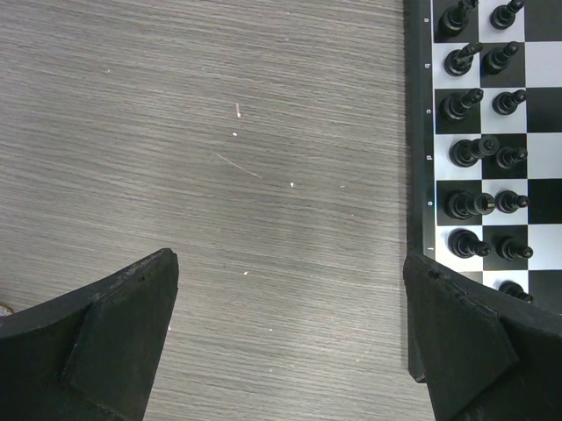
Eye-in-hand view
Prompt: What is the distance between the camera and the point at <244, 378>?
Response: 27.9 cm.

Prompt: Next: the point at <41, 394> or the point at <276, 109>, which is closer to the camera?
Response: The point at <41, 394>.

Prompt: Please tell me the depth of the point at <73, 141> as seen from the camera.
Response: 28.5 cm.

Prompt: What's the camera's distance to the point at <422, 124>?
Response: 25.7 cm.

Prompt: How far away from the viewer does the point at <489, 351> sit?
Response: 8.0 cm.

